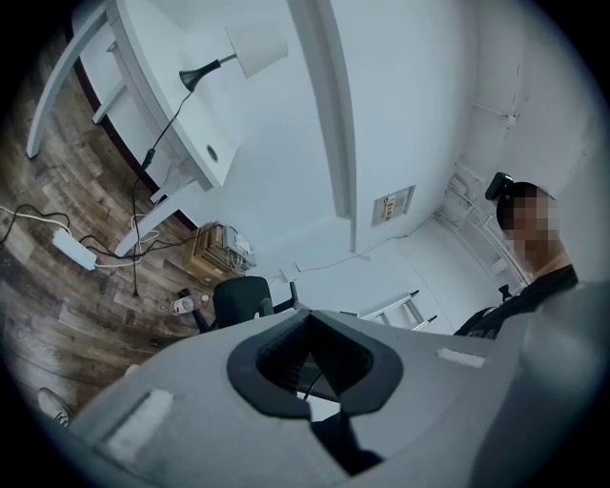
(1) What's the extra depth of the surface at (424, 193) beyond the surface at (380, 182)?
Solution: 28.8 cm
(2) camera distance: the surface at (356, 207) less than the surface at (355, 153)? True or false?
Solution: False
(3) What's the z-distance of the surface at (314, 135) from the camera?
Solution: 83.3 cm
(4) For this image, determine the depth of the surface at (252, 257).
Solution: 124.2 cm
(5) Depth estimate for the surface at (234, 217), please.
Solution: 110.4 cm
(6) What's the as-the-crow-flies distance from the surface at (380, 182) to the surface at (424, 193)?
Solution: 82.9 cm
